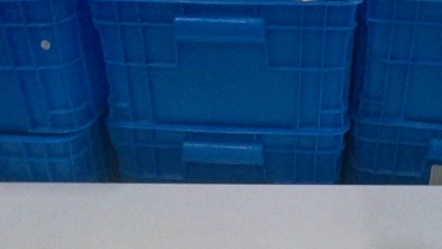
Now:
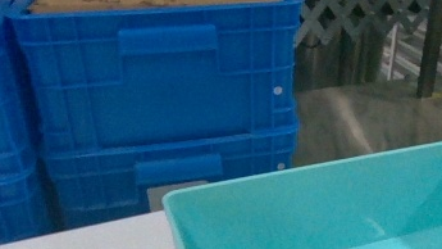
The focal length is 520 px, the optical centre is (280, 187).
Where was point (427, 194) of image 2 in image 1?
out of view
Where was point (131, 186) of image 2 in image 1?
[420, 160]
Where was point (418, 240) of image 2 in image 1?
out of view
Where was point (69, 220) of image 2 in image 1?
[357, 179]
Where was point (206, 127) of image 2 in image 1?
out of view
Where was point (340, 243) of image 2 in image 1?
out of view
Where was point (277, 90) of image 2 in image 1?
out of view
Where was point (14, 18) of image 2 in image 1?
out of view
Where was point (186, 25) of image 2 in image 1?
out of view
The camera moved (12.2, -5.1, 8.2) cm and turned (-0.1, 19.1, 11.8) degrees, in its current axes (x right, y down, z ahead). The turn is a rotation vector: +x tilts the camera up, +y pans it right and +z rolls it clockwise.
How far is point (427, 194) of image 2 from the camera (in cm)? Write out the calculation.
Same point in image 1: out of view, so can't triangulate
Depth by eye ≈ 52.4 cm
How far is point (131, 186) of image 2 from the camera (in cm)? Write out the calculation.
Same point in image 1: (420, 160)
Lens distortion: small
Without the rotation = (420, 160) rotated by (0.1, -19.1, -11.8) degrees = (236, 150)
Disparity in x = 236 - 131 = 105 px
Pixels from centre = 236 - 280 = -44 px
Depth = (focal length * move right - pixels from centre * move ahead) / disparity = (520 * 12.2 - (-44) * 8.2) / 105 = (6344 - (-360.8)) / 105 = 6704.8 / 105 = 63.9 cm
